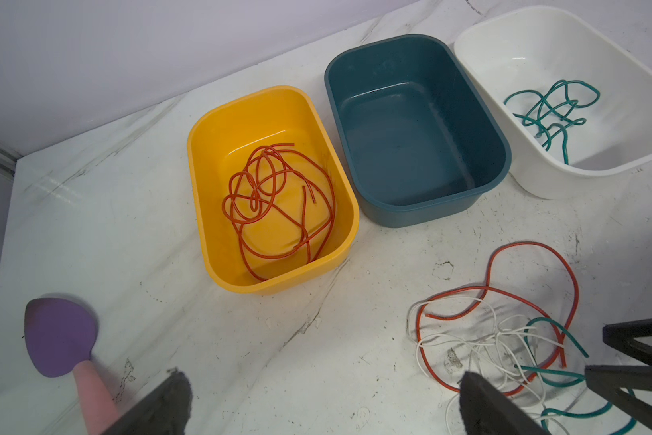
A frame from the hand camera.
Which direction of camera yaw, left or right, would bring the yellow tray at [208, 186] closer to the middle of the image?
Left.
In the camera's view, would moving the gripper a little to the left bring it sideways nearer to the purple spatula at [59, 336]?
Yes.
